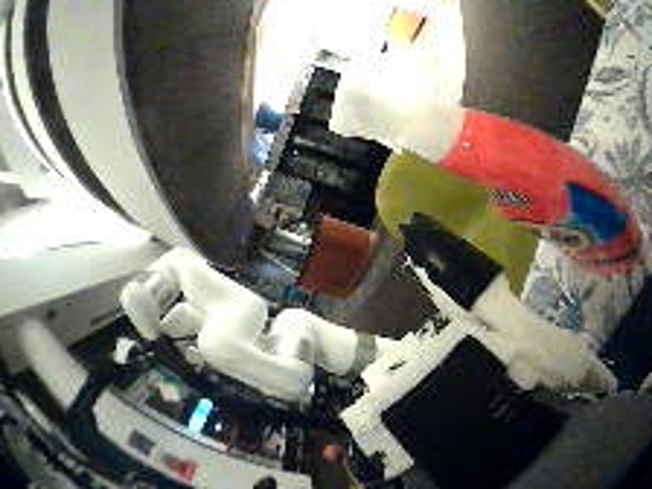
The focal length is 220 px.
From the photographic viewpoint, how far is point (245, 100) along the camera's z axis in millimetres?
2449

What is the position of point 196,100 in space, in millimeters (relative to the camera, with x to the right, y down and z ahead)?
(-1271, -1352, 1637)

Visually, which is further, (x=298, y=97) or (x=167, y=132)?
(x=298, y=97)

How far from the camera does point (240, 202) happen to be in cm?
394.4

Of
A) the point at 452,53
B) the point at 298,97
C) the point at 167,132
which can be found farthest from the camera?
the point at 298,97

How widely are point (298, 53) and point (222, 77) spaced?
2.219 m

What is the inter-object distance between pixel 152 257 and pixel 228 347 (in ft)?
15.404

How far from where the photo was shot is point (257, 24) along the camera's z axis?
1.664 m

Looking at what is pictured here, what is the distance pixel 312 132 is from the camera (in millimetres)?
3343

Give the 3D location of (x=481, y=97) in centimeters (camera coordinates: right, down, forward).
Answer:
(140.2, -123.1, 140.5)

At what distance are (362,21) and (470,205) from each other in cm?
436.8

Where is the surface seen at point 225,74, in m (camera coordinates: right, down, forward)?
(-1.096, -1.795, 1.786)

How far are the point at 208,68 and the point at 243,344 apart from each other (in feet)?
7.813

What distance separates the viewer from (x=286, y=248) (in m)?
5.708

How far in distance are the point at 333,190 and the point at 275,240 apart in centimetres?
257.2

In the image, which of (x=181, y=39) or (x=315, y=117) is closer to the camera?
(x=181, y=39)

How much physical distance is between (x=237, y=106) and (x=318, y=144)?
4.889 ft

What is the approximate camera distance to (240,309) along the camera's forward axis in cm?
35.8

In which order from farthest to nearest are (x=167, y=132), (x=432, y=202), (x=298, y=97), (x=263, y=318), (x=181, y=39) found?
(x=298, y=97) > (x=167, y=132) > (x=181, y=39) > (x=432, y=202) > (x=263, y=318)

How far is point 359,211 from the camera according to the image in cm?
382.3

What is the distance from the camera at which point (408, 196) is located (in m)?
0.746

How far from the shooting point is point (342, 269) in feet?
9.855
